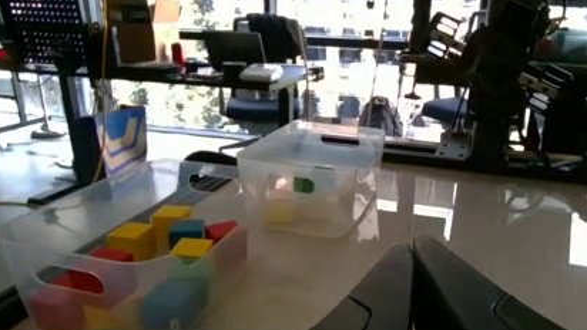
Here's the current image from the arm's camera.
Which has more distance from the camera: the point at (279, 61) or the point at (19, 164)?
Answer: The point at (19, 164)
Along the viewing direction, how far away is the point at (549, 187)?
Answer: 25.4 inches
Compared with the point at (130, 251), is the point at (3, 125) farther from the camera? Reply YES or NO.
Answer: YES
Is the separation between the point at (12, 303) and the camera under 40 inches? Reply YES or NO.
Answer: YES
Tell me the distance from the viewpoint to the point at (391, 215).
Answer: 21.9 inches
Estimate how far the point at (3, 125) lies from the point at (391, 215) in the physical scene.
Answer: 160.3 inches
